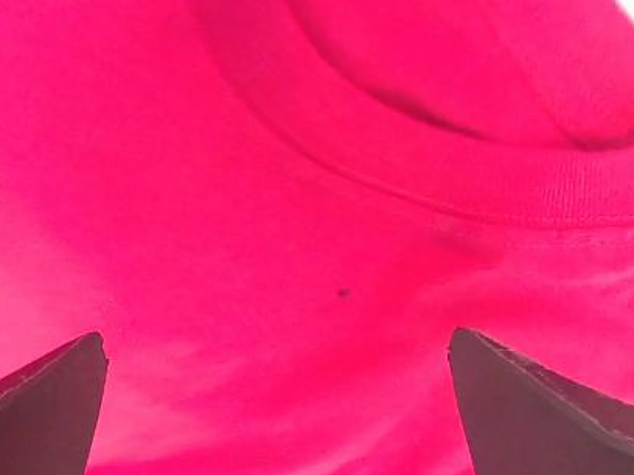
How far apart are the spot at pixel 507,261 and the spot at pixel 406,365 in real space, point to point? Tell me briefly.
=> Straight line: 4.7 cm.
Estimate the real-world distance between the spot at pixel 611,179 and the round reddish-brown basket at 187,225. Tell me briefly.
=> I can't tell, because I don't see any round reddish-brown basket.
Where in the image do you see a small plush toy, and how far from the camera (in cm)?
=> This image doesn't seem to have a small plush toy in it.
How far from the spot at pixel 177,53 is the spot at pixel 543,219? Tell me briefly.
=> They're about 11.2 cm apart.
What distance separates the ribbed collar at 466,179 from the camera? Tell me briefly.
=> I'd estimate 17.3 cm.
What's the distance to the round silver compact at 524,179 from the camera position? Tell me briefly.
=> I don't see any round silver compact in this image.
